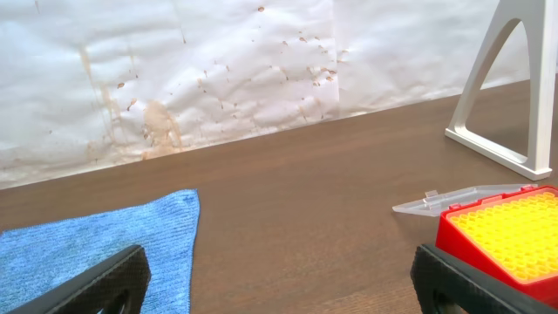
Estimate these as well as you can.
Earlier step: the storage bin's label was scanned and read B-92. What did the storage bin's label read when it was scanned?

The storage bin's label read B-92.

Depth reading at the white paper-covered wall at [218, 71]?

~55.8 centimetres

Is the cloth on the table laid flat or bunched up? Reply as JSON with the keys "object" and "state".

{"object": "cloth", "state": "laid flat"}

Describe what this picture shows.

Two dark gripper fingers reach over a brown table with a blue cloth on the left, a red box with a yellow inside and a clear flap on the right, and a white frame-like stand near a stained white backdrop.

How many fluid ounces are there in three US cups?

There are 24 US fluid ounces in three US cups.

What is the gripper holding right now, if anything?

Nothing

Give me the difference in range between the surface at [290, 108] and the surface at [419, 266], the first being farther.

~52.9 centimetres

